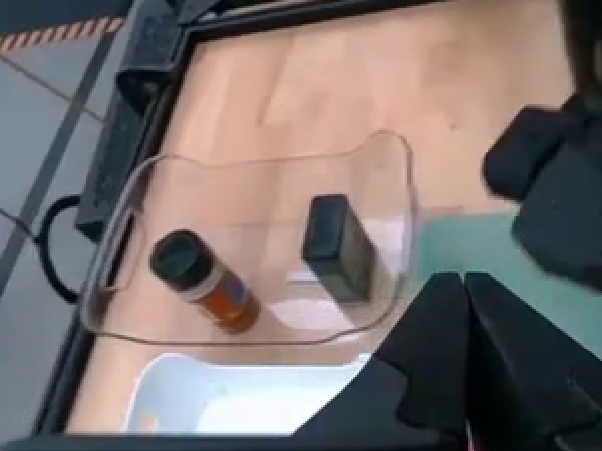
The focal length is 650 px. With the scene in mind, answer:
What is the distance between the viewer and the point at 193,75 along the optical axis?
0.817m

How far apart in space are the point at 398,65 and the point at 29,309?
61.32 inches

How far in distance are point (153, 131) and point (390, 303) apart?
0.368 meters

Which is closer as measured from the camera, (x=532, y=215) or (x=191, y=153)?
(x=532, y=215)

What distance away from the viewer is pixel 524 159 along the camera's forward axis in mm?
345

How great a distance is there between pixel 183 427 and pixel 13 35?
2691 millimetres

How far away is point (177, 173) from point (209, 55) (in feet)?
0.596

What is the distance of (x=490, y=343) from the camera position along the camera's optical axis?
0.077 m

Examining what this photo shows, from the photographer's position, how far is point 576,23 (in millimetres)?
253

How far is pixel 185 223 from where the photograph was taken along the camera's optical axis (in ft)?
2.262

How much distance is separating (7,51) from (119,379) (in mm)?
2515

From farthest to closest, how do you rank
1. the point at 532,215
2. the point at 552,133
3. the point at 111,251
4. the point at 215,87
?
1. the point at 215,87
2. the point at 111,251
3. the point at 552,133
4. the point at 532,215

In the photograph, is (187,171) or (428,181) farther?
(187,171)

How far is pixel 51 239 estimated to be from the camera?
1778mm

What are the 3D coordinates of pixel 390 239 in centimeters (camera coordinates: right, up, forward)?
(8.1, -1.2, 58.3)

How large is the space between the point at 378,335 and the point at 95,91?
2093mm

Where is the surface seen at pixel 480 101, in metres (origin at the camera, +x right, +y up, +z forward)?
(0.179, 0.124, 0.627)

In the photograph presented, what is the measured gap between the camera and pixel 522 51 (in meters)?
0.641

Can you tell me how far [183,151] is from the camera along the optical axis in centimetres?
74.9

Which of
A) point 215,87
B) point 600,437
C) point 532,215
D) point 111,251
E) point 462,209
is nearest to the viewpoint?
point 600,437

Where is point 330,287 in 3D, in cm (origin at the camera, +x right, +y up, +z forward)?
(2.5, -5.0, 53.7)

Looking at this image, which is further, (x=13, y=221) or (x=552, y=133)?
(x=13, y=221)

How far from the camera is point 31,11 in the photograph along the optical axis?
9.450 ft
